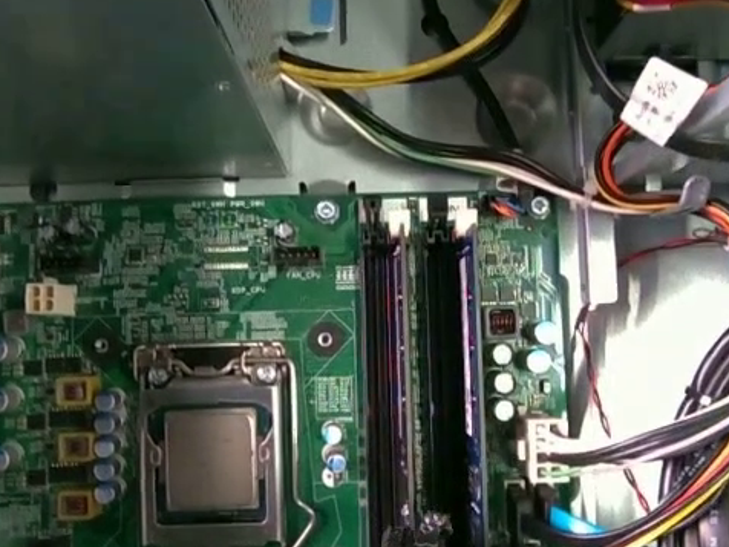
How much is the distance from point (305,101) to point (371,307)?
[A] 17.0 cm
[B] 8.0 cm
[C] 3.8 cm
B
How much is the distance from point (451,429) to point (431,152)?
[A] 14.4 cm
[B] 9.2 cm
B
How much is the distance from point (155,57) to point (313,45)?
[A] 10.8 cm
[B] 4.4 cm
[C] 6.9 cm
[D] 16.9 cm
A
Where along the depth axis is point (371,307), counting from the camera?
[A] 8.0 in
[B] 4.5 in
A
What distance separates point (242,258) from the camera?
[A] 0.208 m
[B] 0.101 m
A
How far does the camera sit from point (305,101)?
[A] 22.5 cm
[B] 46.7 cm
A
